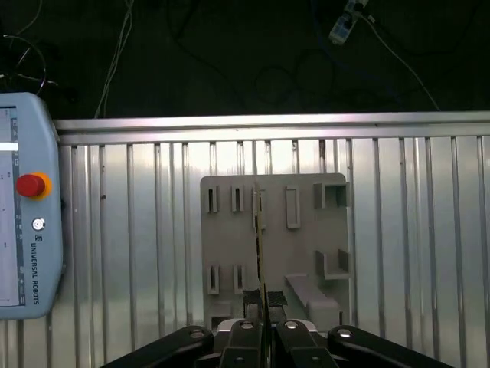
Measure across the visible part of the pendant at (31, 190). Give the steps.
Physical size ~ 29.4 cm
Opposite edges: (31, 93), (31, 318)
Size in the image = 318 - 93 = 225 px
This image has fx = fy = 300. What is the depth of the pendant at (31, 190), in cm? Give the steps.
Depth = focal length * physical size / size in the image = 300 * 29.4 / 225 = 39.2 cm
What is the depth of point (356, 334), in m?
0.106
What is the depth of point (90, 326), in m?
0.427
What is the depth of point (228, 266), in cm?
42.6
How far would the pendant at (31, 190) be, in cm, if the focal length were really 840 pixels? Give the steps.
Depth = focal length * physical size / size in the image = 840 * 29.4 / 225 = 109.8 cm
